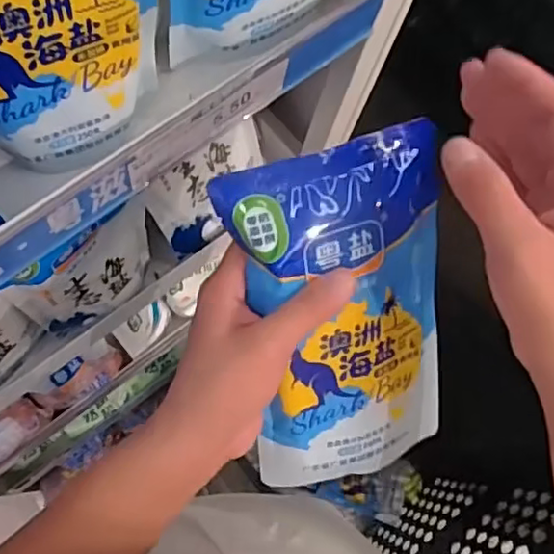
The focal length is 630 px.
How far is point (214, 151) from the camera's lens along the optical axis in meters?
0.484

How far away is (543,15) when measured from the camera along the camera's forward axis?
526mm

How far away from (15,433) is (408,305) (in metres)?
0.472

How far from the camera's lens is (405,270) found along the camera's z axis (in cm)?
33.4

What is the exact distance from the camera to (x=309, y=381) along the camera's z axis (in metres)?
0.334

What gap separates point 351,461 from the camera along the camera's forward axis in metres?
0.372

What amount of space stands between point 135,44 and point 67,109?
0.044 meters

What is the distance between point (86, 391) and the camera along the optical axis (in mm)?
661

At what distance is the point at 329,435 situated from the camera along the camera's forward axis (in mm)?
359

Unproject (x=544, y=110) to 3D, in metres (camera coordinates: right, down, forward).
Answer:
(0.107, -0.069, 0.276)

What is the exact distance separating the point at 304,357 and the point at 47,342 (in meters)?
0.272

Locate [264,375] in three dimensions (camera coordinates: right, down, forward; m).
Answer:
(-0.008, 0.045, 0.300)

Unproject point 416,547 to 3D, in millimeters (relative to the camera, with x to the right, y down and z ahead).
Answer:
(200, 402, 1008)

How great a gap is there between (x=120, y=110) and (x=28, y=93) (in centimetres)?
5.0

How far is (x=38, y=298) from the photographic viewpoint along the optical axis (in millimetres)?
410

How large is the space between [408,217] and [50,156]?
181 mm

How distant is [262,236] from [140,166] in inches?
2.75

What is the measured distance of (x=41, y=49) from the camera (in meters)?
0.247
